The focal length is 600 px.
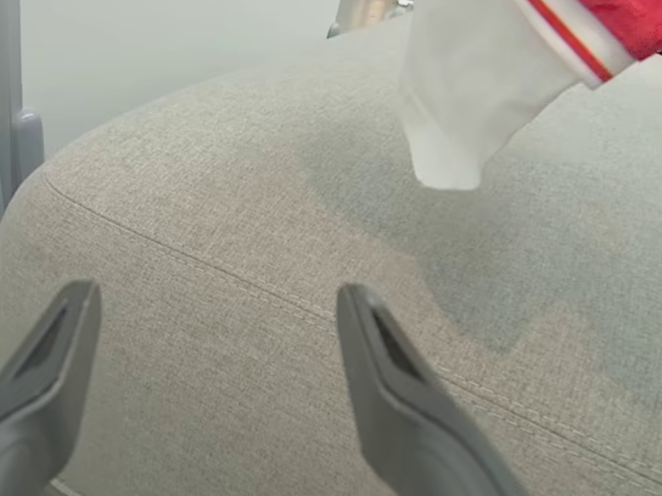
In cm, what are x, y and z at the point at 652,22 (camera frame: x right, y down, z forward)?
(10.2, -7.3, 21.8)

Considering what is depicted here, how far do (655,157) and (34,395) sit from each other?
0.551m

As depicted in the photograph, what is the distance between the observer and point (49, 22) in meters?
0.623

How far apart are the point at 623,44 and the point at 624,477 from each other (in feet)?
0.573

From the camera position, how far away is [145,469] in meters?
0.343

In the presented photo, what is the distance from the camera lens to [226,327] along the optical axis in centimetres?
30.5

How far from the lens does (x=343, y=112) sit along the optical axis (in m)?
0.459

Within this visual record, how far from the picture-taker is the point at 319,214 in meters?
0.341

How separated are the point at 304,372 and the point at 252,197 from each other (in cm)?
10.8

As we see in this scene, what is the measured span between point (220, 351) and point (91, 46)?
1.827 ft

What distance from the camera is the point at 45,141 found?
69.1cm

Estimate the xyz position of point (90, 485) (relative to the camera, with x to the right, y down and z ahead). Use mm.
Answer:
(-161, 163, 378)

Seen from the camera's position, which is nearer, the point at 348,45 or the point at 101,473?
the point at 101,473

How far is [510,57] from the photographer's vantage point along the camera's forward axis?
0.246 metres

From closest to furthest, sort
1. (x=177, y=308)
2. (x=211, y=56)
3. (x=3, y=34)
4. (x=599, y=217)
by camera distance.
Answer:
(x=177, y=308) < (x=599, y=217) < (x=3, y=34) < (x=211, y=56)

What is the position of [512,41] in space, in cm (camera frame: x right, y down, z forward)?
(6.6, -7.7, 24.3)

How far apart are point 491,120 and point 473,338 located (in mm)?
102

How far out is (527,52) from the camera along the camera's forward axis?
24.1cm

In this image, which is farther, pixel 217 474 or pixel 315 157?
pixel 315 157

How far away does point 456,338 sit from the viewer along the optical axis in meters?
0.298

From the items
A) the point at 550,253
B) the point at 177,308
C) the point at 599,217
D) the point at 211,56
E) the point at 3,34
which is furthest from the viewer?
the point at 211,56

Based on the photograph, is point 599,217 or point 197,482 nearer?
point 197,482

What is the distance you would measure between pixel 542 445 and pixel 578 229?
0.149 meters
